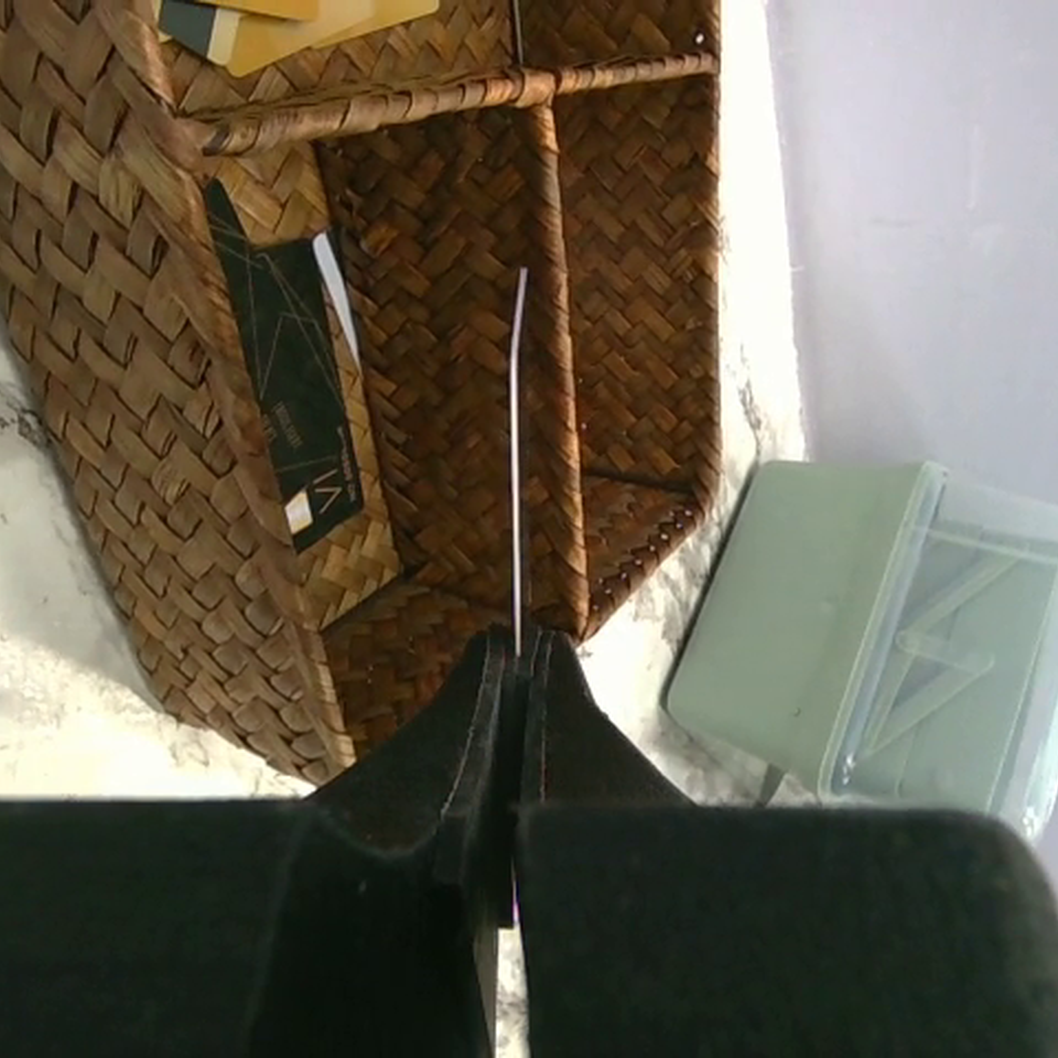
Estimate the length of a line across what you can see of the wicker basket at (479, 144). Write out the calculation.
Real size ~ 18.6 cm
Edges: (301, 54), (301, 774)
Size in pixels = 774 - 54 = 720 px
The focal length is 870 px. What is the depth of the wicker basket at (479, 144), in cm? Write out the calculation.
Distance = focal length * real size / size in pixels = 870 * 18.6 / 720 = 22.5 cm
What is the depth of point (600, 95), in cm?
28.5
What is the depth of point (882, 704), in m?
0.47
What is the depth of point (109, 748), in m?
0.23
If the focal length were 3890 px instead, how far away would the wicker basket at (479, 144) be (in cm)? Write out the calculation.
Distance = focal length * real size / size in pixels = 3890 * 18.6 / 720 = 100.5 cm
